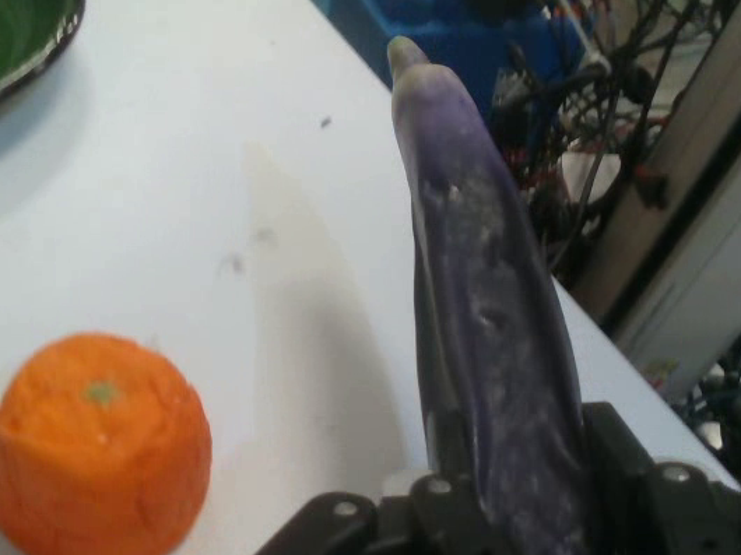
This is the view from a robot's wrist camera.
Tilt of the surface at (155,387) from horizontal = 11°
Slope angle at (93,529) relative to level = 78°
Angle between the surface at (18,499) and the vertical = 11°
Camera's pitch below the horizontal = 45°
